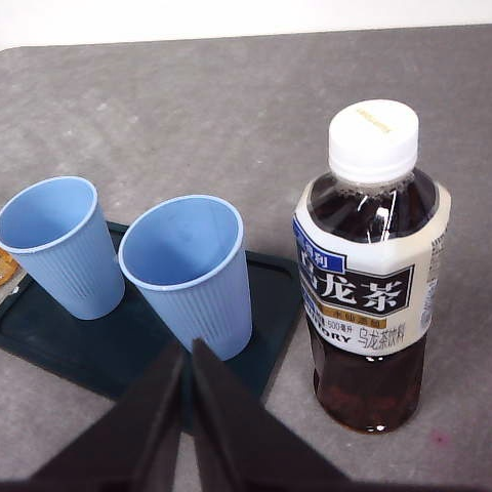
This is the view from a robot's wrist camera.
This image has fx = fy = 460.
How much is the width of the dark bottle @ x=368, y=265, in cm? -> 6.0 centimetres.
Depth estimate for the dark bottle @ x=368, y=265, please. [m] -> 0.187 metres.
